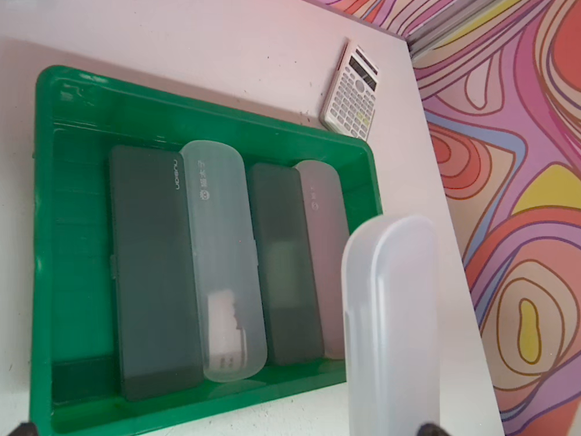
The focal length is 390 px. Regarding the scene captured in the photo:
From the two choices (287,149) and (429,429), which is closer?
(429,429)

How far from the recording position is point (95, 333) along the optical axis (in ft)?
0.957

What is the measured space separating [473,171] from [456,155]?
41 mm

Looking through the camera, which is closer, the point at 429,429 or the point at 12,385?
the point at 429,429

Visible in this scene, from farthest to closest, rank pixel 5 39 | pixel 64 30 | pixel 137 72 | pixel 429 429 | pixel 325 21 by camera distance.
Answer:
pixel 325 21
pixel 137 72
pixel 64 30
pixel 5 39
pixel 429 429

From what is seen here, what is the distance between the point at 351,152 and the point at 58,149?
32.3 cm

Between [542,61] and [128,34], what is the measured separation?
0.630 meters

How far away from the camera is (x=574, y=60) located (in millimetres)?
659

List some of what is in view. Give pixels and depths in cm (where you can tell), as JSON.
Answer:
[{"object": "dark case", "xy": [153, 274], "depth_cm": 31.0}, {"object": "clear case", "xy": [223, 270]}, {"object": "held case", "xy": [390, 335]}]

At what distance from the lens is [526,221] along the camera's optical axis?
0.699 m

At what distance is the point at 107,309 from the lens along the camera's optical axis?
0.302m

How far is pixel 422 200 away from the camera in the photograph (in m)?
0.676

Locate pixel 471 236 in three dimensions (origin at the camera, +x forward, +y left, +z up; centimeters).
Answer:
(76.2, -31.3, -3.1)

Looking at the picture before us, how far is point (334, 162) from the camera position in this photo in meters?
0.500

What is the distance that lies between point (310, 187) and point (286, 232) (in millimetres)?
71

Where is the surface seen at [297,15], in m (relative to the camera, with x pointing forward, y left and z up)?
(0.583, -0.006, 0.275)

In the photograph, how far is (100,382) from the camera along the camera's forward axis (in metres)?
0.285

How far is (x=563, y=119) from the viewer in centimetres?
66.7
